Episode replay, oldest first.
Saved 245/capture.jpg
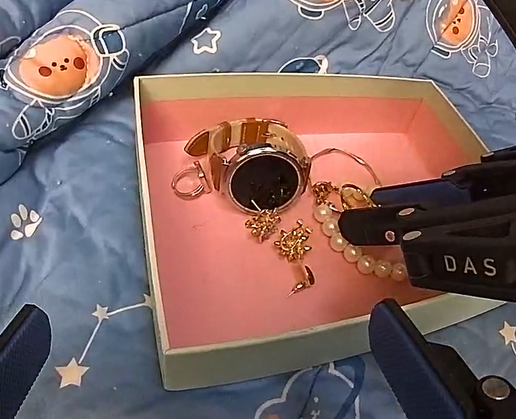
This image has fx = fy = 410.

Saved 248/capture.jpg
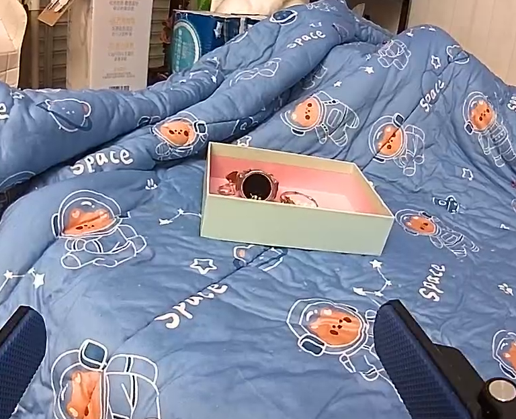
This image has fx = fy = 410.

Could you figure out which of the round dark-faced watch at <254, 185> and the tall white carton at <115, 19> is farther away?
the tall white carton
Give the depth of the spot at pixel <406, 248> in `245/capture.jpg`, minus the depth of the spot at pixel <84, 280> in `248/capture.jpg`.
-6.7 in
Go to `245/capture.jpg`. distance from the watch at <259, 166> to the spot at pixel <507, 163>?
~4.8 in
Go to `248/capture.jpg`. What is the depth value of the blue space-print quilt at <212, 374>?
~10.0 in
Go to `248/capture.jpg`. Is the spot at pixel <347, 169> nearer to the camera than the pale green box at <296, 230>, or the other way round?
the pale green box at <296, 230>
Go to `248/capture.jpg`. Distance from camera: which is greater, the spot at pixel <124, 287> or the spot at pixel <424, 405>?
the spot at pixel <124, 287>
